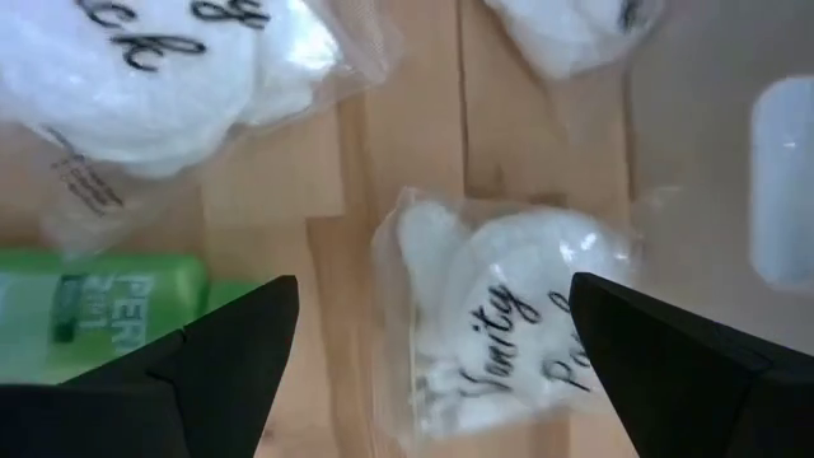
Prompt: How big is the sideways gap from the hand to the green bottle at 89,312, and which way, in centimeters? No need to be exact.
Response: It comes to 9 cm left.

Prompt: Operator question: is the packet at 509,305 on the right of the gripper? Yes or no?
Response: yes

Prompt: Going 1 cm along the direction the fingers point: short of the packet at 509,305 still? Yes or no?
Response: yes

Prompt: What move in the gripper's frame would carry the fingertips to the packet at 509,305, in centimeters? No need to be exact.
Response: The gripper should go 3 cm right, 2 cm down and 3 cm forward.

